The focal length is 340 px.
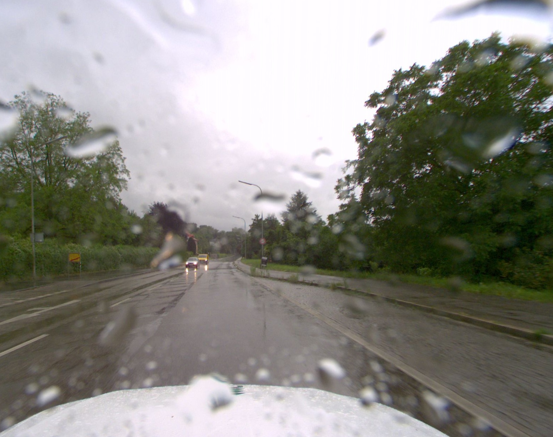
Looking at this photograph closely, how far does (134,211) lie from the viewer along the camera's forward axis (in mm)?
48588

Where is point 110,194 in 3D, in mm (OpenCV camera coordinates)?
(-23379, -3383, 45172)

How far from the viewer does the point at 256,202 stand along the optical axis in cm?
3538

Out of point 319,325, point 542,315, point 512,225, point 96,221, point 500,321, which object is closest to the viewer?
point 319,325

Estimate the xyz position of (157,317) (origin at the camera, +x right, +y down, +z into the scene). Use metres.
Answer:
(-2.85, 2.31, 7.65)

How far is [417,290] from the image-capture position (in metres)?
13.4

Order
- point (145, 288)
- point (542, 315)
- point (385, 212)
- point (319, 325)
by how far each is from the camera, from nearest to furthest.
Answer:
point (319, 325), point (542, 315), point (145, 288), point (385, 212)

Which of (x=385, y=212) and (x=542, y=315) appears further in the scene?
(x=385, y=212)

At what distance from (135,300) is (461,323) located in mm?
8914

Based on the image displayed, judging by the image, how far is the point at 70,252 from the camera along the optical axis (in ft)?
76.1

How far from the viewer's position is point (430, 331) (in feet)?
23.2

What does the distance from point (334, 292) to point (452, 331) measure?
708 centimetres

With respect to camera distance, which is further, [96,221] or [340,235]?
[96,221]

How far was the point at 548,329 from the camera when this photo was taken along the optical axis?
698cm

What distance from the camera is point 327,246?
31.1 meters

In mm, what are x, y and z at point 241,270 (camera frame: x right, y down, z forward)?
(-3697, 5061, 33710)

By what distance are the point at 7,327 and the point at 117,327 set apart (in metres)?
2.37

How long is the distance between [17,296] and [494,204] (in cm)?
2049

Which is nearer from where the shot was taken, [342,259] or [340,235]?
[340,235]

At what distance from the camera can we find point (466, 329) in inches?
297

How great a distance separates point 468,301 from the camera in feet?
34.5

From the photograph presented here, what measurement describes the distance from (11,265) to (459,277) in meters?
23.1

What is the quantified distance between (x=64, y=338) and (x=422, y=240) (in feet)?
63.3
